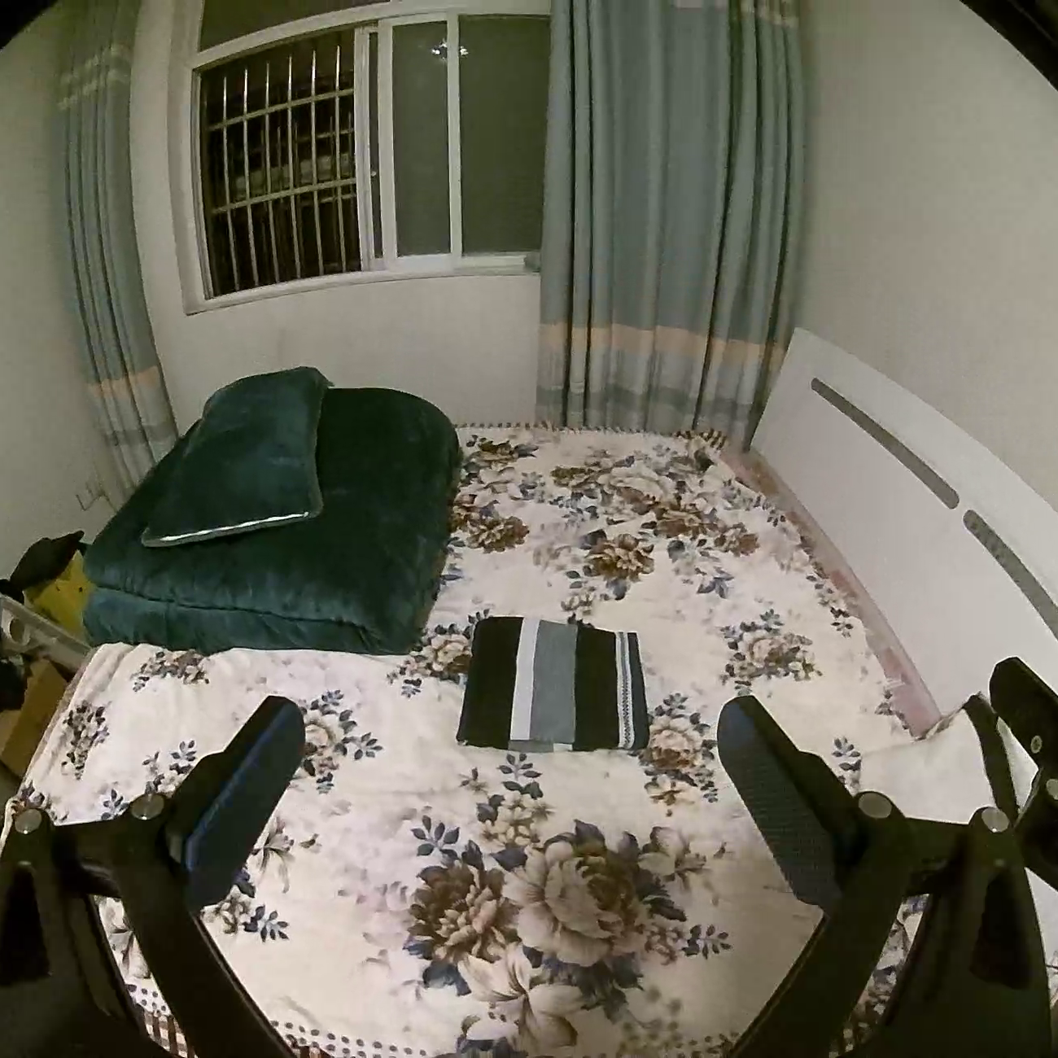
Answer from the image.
Determine the physical width of the dark garment at (544, 684). No need to be exact. Tell me briefly.
=> Roughly 29 centimeters.
Which of the floral blanket at (431, 894) and the dark garment at (544, 684) is at the front, depth-wise? Tell me briefly.
=> the floral blanket
Please tell me the depth of the dark green quilted cover at (350, 578) as seen from the camera. No need to be exact. Tell me briefly.
=> 85 centimeters.
Between the floral blanket at (431, 894) and the dark garment at (544, 684), how far is it? No need to be exact. Tell me briefly.
=> ~38 centimeters
